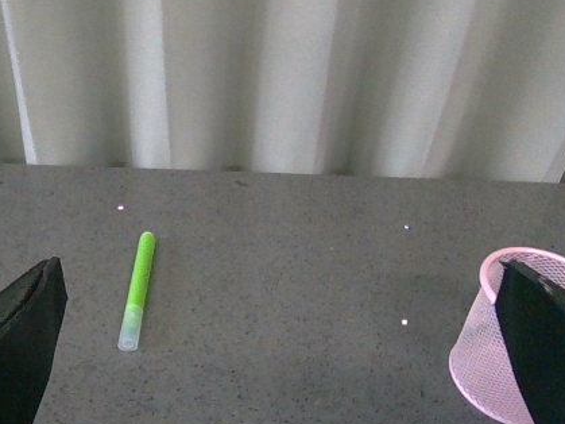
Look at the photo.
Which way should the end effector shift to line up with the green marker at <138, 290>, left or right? Left
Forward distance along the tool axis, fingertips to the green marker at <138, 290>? 10.9 in
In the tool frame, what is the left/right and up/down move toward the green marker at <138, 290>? 3.4 in to the left; 10.2 in down
